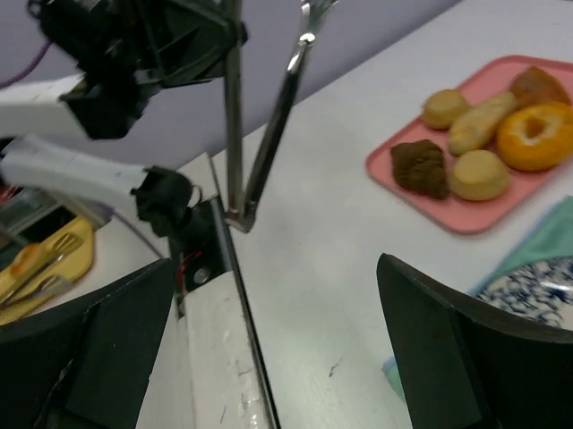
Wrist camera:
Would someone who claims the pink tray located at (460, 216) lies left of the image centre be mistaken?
yes
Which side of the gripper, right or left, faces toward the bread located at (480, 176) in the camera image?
right
